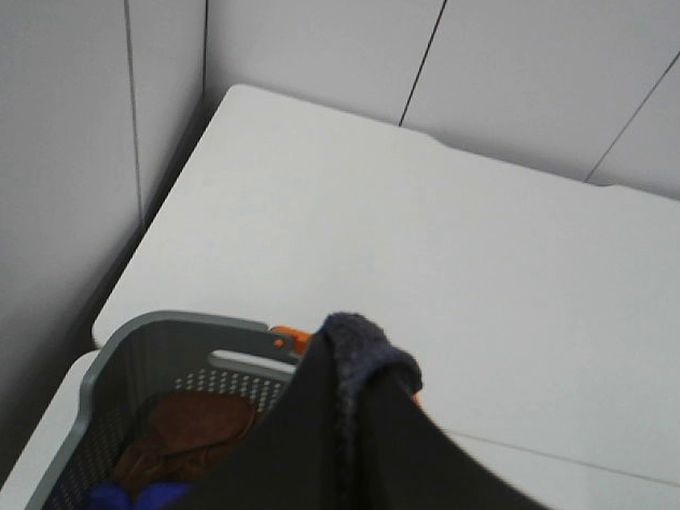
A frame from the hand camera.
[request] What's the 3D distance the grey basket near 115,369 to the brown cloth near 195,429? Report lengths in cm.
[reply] Just about 11.1 cm.
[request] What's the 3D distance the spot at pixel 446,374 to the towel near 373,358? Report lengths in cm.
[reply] Just about 63.6 cm.
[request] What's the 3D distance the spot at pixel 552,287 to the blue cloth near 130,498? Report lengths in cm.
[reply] Just about 66.6 cm.
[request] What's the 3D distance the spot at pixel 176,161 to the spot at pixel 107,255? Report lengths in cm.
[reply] Just about 28.8 cm.
